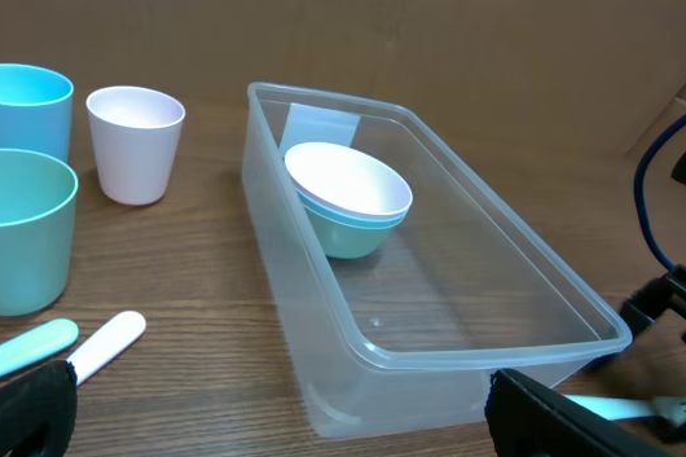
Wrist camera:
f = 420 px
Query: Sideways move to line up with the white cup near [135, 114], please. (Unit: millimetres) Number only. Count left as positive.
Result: 133
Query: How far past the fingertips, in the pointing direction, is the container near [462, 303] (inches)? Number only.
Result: 9.0
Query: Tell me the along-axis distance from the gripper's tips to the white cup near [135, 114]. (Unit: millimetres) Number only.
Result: 309
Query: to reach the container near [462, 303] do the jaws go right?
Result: yes
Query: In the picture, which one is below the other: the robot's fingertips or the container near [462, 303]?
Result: the robot's fingertips
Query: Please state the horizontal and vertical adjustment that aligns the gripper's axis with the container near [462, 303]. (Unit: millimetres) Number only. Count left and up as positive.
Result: -154, -141
